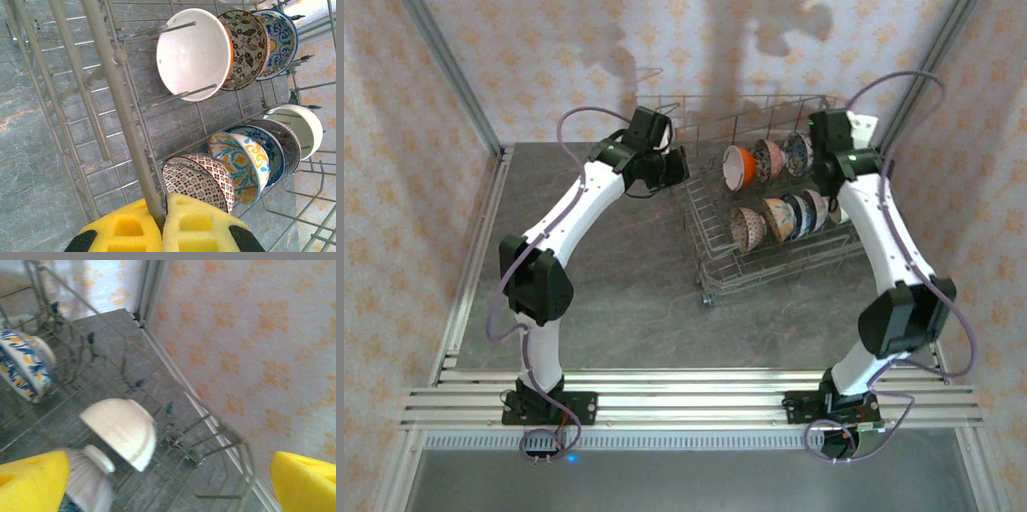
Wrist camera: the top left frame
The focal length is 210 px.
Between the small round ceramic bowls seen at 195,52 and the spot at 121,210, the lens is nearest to the spot at 121,210.
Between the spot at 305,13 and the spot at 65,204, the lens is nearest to the spot at 65,204.
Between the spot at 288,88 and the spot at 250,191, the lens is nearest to the spot at 250,191.
